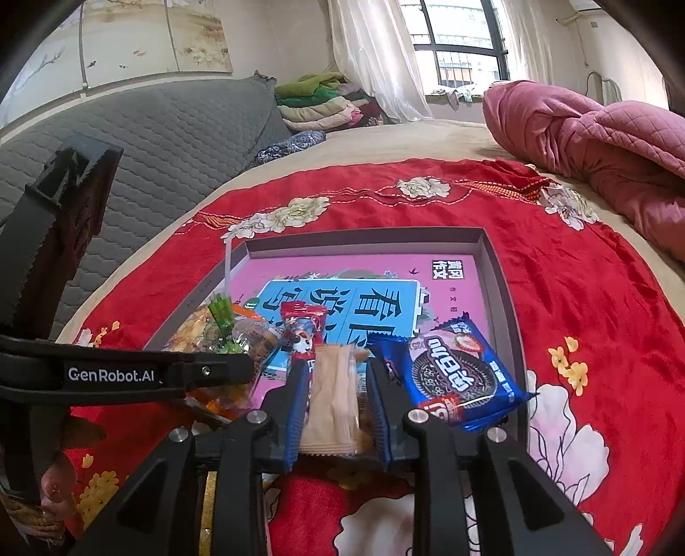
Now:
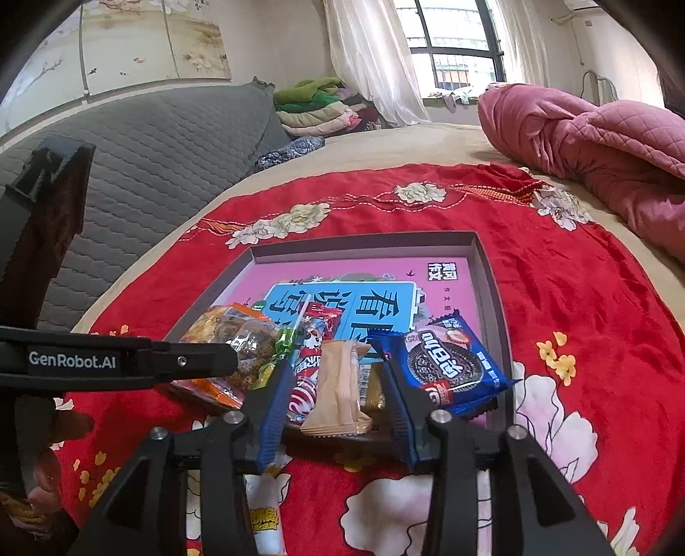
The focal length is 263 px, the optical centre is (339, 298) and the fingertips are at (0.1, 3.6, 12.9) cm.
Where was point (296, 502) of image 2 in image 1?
[285, 519]
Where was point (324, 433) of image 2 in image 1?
[318, 451]
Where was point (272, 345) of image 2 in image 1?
[265, 348]
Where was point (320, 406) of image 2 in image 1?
[314, 420]
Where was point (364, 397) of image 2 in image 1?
[362, 410]
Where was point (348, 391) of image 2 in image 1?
[346, 404]
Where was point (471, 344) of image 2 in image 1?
[483, 352]
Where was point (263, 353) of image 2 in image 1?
[256, 356]
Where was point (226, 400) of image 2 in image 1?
[214, 408]
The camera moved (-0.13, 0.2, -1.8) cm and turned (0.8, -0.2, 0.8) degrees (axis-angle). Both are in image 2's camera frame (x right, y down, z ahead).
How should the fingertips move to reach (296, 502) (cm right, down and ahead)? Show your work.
Same point in image 1: (285, 519)
Lens distortion: too large to triangulate
Depth ≈ 12.2 cm
Right of the camera ≈ -2.6 cm
Down from the camera ≈ 12.3 cm
From the fingertips = (right, down, depth) - fingertips = (-2.6, 12.3, 12.2) - (0.1, 3.6, 12.9) = (-2.7, 8.7, -0.7) cm
Between the fingers? no
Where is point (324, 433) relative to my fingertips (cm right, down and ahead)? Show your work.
Same point in image 1: (318, 451)
Lens distortion: too large to triangulate
Depth ≈ 12.5 cm
Right of the camera ≈ -0.8 cm
Down from the camera ≈ 7.1 cm
From the fingertips = (right, down, depth) - fingertips = (-0.8, 7.1, 12.5) - (0.1, 3.6, 12.9) = (-0.9, 3.5, -0.4) cm
Between the fingers? no
